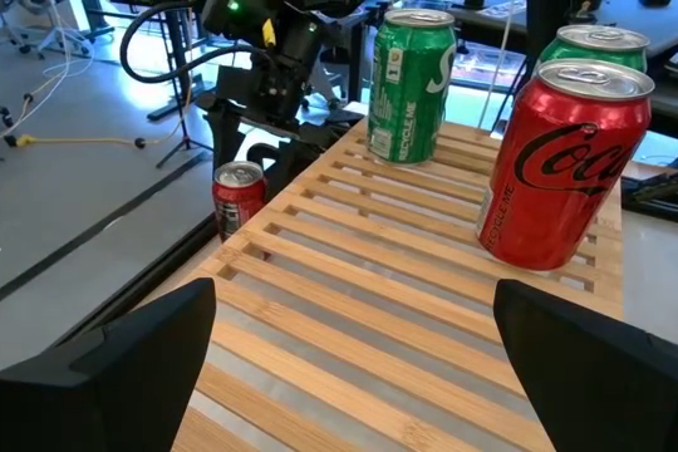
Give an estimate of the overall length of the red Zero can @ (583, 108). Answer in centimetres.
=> 13 cm
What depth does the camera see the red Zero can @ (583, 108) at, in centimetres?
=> 20 cm
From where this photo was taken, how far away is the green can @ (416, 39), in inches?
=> 12 in
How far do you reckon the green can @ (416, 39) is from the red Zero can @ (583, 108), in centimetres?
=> 15 cm
